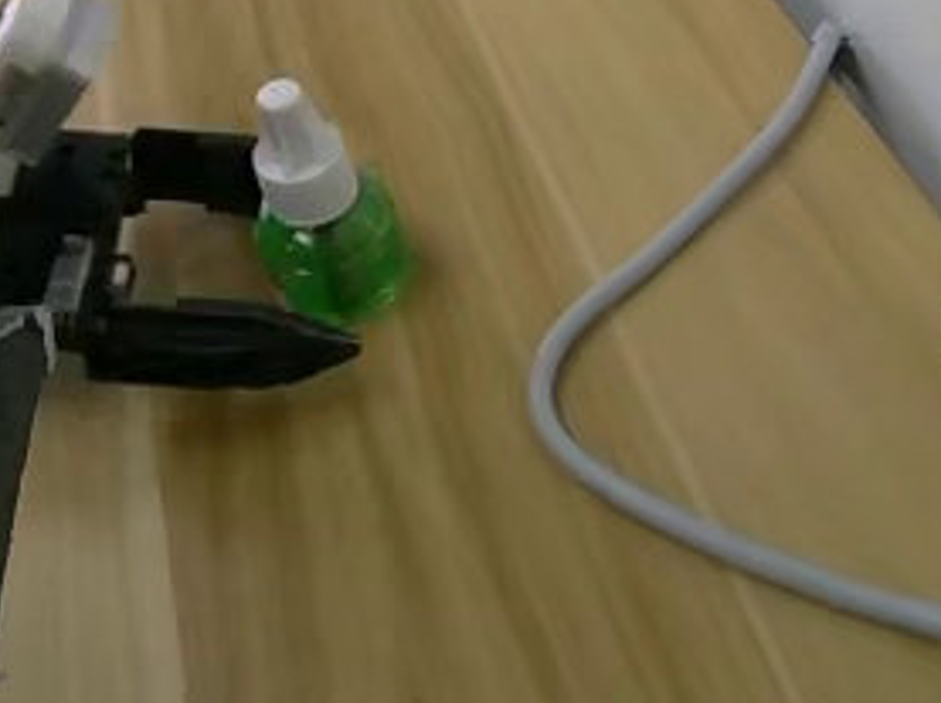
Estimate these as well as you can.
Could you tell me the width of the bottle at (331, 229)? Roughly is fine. 40 mm
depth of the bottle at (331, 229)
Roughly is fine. 398 mm
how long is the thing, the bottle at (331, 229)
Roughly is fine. 71 mm
